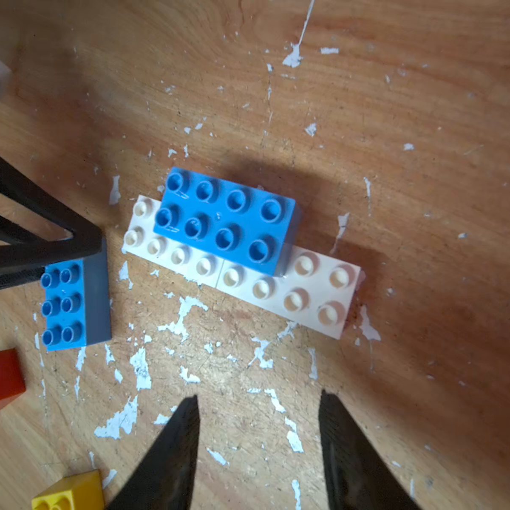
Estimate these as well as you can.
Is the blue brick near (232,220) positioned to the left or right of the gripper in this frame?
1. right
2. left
2.
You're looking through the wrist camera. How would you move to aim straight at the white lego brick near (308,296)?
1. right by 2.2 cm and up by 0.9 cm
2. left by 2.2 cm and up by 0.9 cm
1.
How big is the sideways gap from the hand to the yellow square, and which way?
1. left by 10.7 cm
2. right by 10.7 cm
1.
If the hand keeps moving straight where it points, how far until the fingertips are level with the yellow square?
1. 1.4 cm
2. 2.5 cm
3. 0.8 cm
2.
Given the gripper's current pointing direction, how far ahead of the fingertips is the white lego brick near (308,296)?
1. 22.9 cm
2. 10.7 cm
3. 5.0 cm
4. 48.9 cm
3.
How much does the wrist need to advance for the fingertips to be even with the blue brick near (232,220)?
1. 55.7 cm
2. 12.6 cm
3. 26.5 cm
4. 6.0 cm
4.
